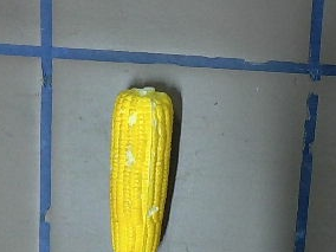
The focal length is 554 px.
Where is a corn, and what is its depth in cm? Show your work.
Pixel: (141, 186)
Opposite edges: (111, 188), (166, 191)
Size in pixels = √((166 − 111)² + (191 − 188)²) = 55 px
True size ≈ 4.6 cm
Depth = focal length × true size / size in pixels = 554 × 4.6 / 55 = 46.3 cm
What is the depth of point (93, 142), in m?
0.492
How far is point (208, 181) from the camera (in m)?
0.497
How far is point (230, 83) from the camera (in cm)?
48.1
